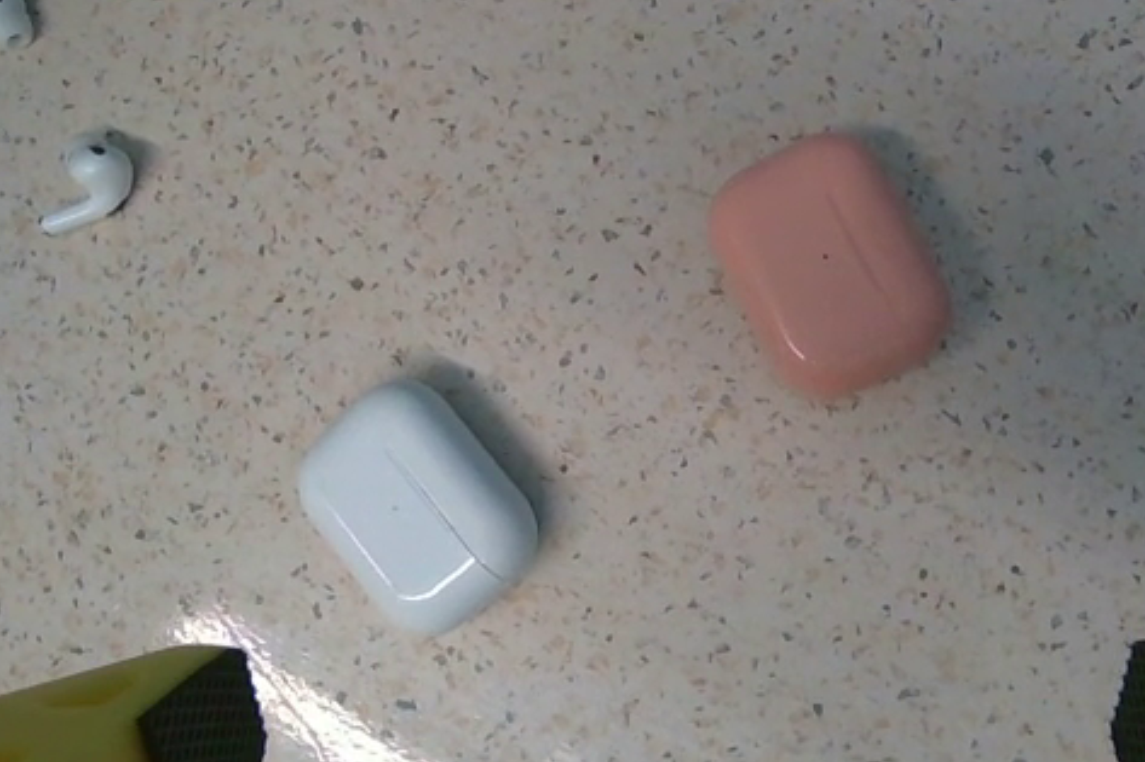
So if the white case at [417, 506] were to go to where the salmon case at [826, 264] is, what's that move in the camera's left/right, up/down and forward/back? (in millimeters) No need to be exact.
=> Right: 95 millimeters, up: 56 millimeters, back: 7 millimeters.
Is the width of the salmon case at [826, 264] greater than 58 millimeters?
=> No.
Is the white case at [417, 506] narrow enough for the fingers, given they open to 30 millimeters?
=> No.
